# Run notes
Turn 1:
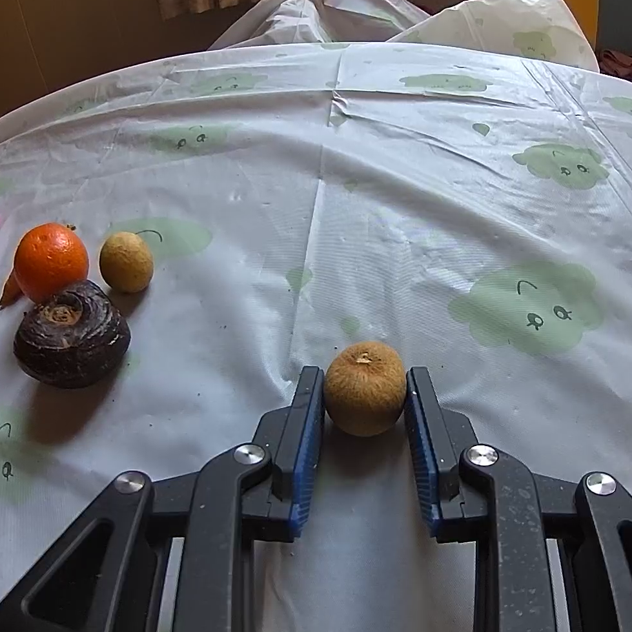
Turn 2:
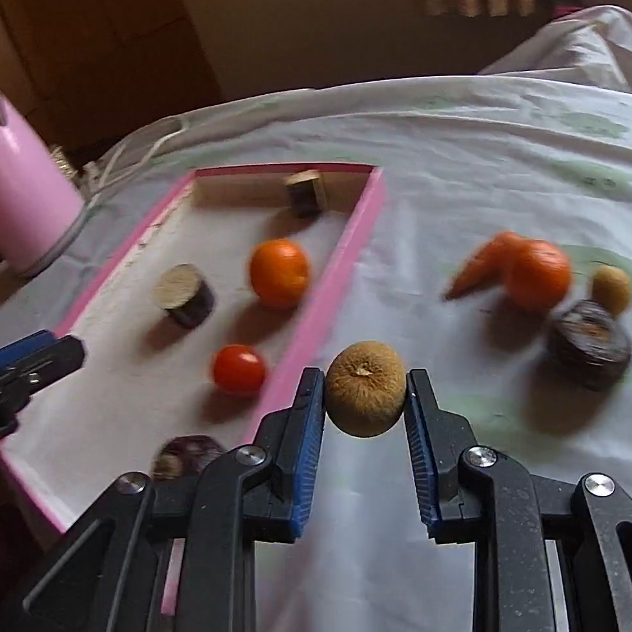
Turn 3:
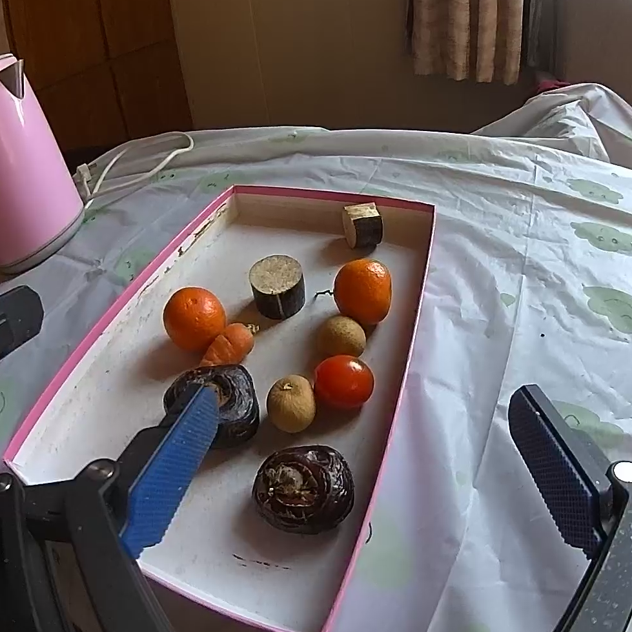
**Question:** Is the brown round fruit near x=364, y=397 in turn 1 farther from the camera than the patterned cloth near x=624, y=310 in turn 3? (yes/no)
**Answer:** no

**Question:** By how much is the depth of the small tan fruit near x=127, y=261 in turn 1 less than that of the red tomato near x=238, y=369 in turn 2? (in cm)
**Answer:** 4.4 centimetres

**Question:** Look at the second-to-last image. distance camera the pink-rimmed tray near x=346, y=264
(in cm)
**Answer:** 23.5 centimetres

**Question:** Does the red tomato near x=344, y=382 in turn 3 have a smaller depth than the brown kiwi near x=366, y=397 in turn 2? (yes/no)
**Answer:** no

